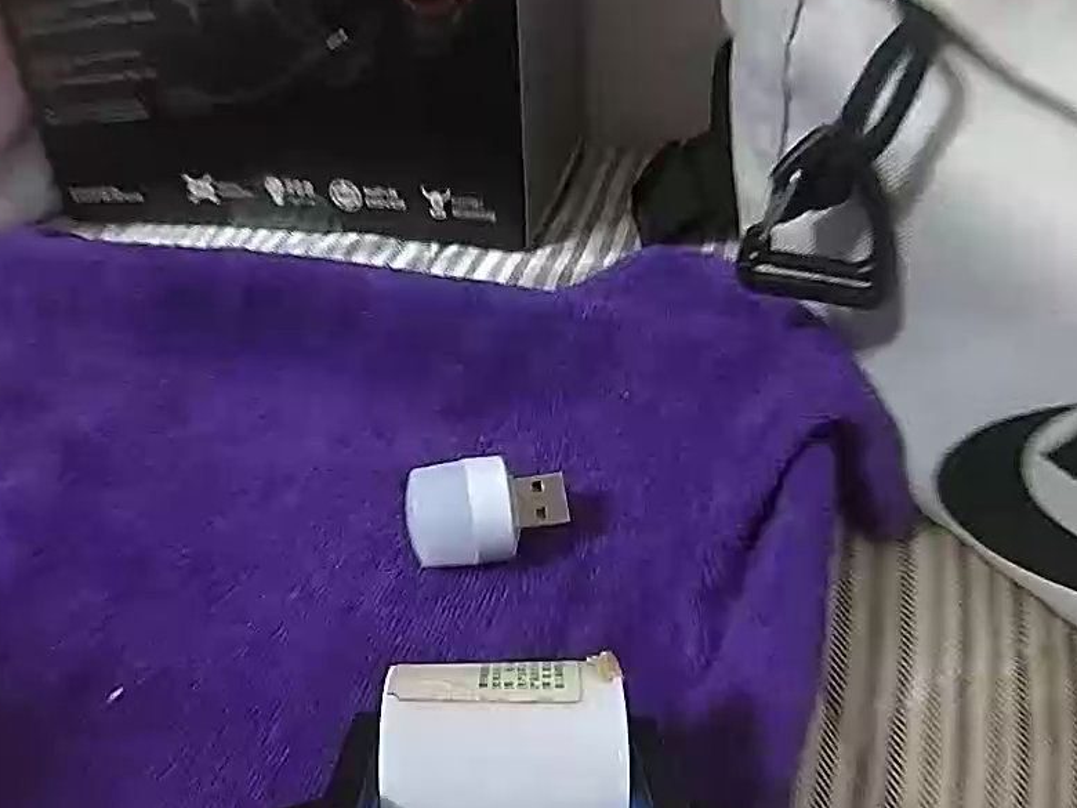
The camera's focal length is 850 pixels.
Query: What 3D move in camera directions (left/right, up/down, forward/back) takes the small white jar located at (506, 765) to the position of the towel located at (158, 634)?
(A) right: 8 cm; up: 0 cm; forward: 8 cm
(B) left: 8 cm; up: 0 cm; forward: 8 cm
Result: B
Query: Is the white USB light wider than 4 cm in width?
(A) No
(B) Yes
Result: A
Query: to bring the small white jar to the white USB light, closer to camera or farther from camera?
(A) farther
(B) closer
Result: A
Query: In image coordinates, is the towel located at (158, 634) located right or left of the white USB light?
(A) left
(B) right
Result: A
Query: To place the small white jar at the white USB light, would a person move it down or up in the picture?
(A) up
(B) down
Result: A
